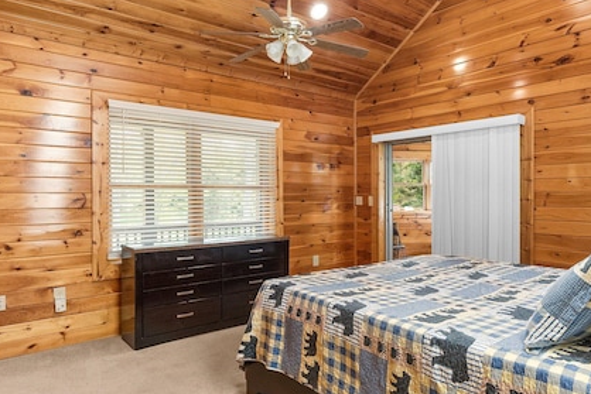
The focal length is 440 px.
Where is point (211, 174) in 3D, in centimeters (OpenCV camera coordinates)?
(-86, -24, 456)

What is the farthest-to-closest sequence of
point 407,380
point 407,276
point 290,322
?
point 407,276 > point 290,322 > point 407,380

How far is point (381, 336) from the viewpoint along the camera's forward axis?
1.88 m

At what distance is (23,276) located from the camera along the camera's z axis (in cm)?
358

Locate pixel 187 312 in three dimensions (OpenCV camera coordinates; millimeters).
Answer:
(-944, 1019, 3948)

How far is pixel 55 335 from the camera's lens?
3.73 metres

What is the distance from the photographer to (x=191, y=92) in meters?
4.41

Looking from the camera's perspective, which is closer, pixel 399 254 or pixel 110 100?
pixel 110 100

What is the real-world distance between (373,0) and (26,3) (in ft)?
9.68

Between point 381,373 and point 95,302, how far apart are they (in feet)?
9.64

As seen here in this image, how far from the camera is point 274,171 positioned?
5024mm

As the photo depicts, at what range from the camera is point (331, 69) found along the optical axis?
505 cm

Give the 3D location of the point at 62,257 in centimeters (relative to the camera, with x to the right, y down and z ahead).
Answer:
(-191, 50, 375)

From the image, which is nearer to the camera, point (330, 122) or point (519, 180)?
point (519, 180)

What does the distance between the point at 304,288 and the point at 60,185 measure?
2415 millimetres

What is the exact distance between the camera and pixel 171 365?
3330mm

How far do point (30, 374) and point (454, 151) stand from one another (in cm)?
409

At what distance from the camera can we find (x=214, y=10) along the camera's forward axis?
3.86m

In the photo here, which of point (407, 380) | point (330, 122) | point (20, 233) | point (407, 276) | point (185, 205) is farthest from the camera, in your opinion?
point (330, 122)

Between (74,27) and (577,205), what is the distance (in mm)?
4436

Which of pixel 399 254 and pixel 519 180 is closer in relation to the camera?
pixel 519 180

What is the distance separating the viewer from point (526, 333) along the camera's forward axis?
1.56 metres

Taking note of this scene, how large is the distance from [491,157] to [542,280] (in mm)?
1756
